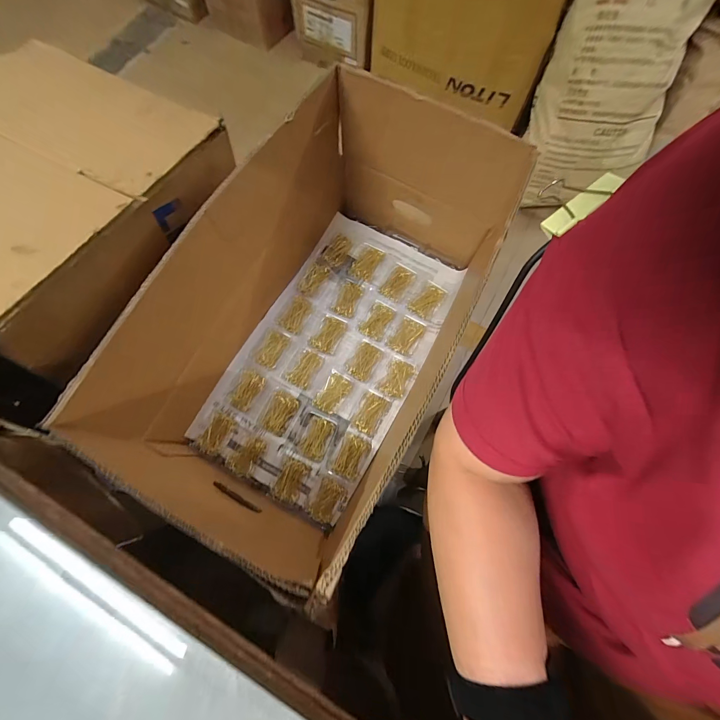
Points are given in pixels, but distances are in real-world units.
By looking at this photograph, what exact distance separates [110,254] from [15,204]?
103 mm

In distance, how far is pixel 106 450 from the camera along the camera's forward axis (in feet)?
1.323

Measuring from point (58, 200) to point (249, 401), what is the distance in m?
0.384

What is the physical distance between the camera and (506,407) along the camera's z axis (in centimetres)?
20.7

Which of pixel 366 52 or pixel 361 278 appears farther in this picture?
pixel 366 52

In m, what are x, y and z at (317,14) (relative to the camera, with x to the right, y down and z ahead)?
(-0.189, -1.554, 1.506)

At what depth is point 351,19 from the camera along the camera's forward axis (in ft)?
4.840

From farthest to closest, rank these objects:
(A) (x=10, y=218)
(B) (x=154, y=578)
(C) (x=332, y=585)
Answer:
(A) (x=10, y=218), (C) (x=332, y=585), (B) (x=154, y=578)

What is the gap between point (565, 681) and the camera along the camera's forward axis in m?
0.385

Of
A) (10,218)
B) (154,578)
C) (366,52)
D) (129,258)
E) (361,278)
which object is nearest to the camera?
(154,578)

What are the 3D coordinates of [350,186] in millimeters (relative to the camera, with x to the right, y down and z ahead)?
(-20, -367, 707)

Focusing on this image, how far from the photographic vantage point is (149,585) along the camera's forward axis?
0.813 feet

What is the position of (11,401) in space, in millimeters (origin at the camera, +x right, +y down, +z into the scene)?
(-724, 85, 695)

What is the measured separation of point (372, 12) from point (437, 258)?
4.661ft

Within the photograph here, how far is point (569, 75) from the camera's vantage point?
102.1 centimetres

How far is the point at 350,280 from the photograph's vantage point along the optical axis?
2.317 ft

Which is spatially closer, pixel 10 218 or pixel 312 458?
pixel 10 218

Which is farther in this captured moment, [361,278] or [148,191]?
[361,278]

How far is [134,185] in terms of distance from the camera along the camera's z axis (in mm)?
405

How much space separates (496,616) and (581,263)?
0.736 ft

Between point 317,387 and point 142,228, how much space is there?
1.250ft

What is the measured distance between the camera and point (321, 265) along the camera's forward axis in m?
0.706

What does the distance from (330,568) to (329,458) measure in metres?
0.299
